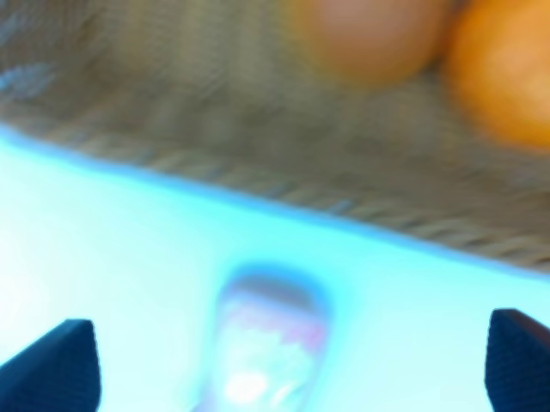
Between the point at x=175, y=56 and the point at x=493, y=318, the one more in the foreground is the point at x=493, y=318.
The camera is separated from the point at x=249, y=207 by 26.8 centimeters.
The camera sees the point at x=164, y=219 at a depth of 26.5 centimeters.
Looking through the camera, the point at x=143, y=52 is about 24.4 centimeters away.
In this image, the depth of the point at x=453, y=127 is roughly 25.4 centimeters.
The estimated depth of the point at x=497, y=143 from the camera is 25.7 centimeters.
The segment joining the point at x=493, y=318 and the point at x=497, y=143 has a length of 16.5 centimeters.
